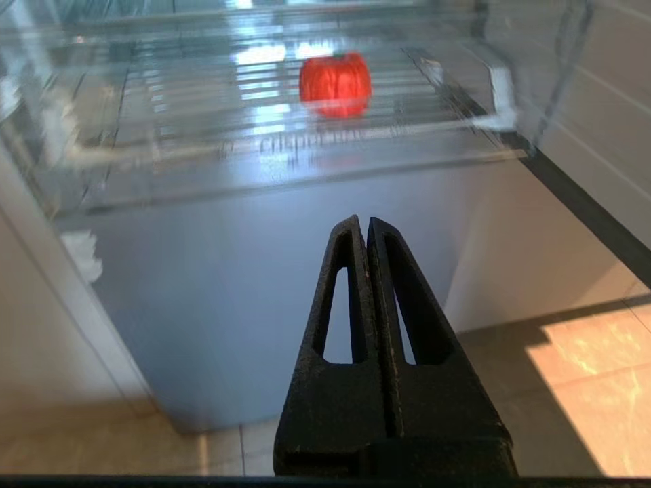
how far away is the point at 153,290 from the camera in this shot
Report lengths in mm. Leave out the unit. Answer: 682
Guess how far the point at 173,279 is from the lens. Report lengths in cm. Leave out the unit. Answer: 67.6
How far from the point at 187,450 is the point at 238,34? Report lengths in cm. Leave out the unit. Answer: 92.0
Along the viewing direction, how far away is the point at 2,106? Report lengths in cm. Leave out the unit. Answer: 32.2
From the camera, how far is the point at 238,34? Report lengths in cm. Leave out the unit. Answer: 56.5
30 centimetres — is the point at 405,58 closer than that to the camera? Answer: No.
